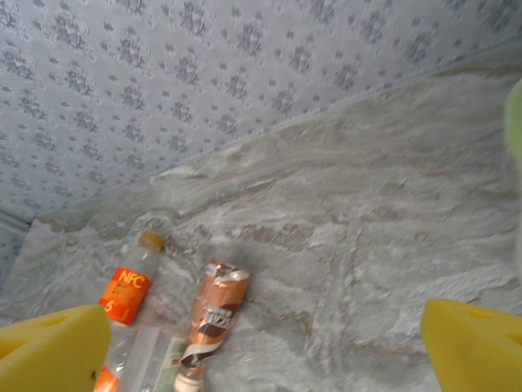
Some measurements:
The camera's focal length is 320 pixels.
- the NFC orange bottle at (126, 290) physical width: 6 cm.
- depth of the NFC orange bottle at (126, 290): 48 cm.
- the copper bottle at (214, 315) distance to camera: 39 cm.
